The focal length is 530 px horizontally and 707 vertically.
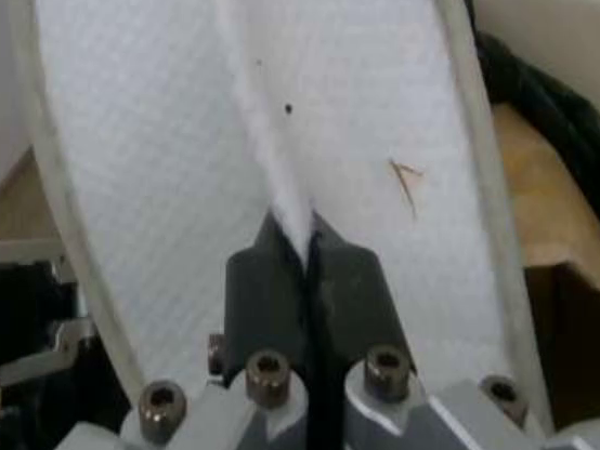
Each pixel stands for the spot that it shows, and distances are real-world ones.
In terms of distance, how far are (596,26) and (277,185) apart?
0.329 ft

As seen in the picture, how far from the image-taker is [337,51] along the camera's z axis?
0.468 feet

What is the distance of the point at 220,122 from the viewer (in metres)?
0.138

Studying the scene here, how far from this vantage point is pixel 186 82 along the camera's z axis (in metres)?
0.137

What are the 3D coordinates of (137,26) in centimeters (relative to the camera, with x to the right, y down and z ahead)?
(-4.3, -3.9, 13.6)

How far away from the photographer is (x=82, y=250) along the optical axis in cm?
14.2

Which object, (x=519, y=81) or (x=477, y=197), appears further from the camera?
(x=519, y=81)

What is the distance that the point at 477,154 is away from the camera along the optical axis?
14.4 centimetres

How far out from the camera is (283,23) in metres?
0.140

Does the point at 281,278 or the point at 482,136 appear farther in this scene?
the point at 482,136

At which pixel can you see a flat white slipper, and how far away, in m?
[179, 67], 0.137 m

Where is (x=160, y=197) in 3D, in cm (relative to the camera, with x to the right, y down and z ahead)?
(-3.8, -0.6, 14.0)

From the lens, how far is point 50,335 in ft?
0.618

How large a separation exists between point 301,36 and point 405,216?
0.045 meters

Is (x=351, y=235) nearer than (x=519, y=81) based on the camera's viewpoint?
Yes

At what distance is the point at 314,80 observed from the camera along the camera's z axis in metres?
0.142

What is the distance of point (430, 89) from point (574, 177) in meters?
0.059

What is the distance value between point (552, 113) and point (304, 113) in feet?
0.278
